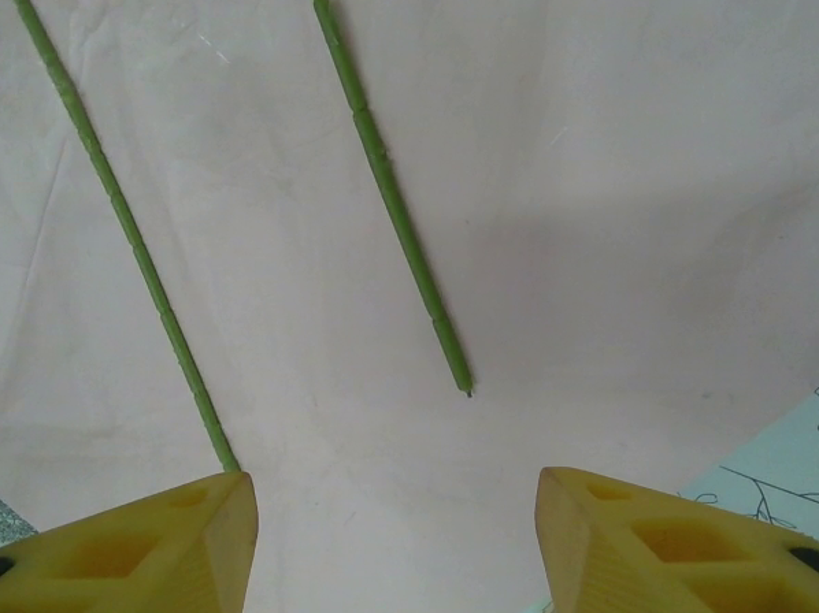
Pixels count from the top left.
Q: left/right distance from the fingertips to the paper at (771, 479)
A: right by 123mm
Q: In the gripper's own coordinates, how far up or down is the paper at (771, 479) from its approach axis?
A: down by 57mm
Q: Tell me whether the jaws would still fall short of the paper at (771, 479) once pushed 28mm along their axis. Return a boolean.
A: true
